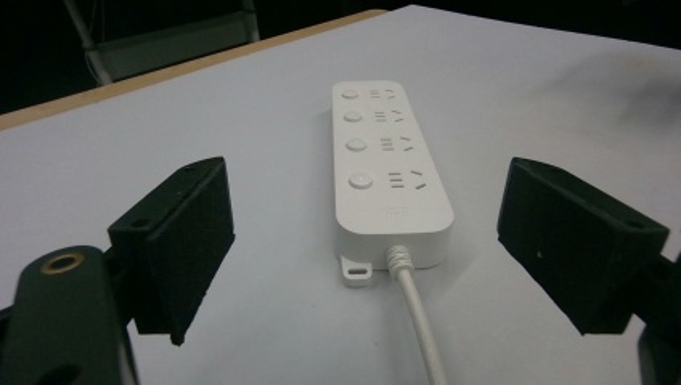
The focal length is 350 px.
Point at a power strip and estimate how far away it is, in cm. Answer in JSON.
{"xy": [394, 207], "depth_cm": 20.4}
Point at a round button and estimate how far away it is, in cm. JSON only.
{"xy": [360, 180], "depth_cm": 22.1}
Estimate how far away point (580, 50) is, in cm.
49.6
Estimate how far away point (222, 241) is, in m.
0.10
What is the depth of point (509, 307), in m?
0.19
